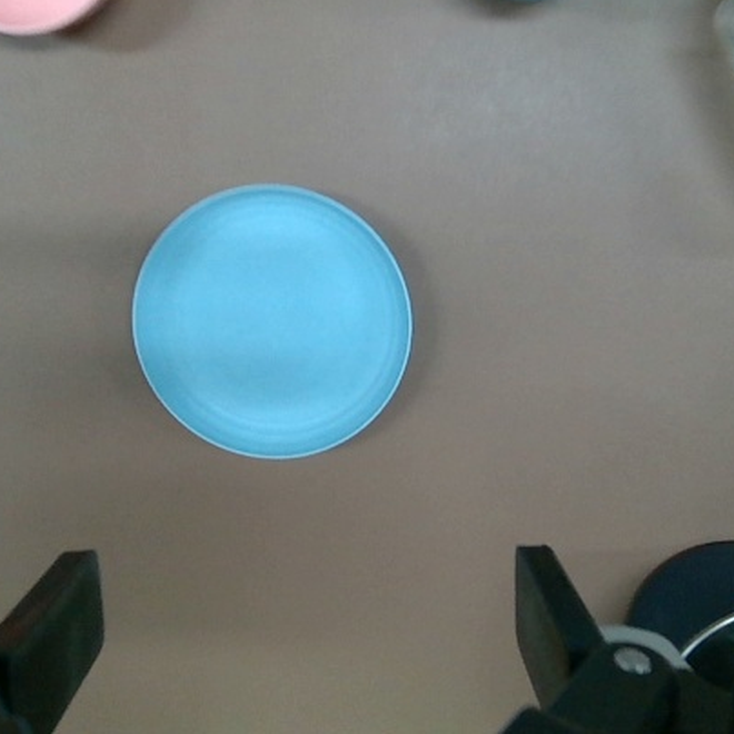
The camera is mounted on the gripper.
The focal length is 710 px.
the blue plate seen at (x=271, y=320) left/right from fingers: Left 4.9cm
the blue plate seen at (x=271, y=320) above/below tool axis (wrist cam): Up 0.4cm
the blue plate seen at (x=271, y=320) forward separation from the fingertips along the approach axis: 36.0cm
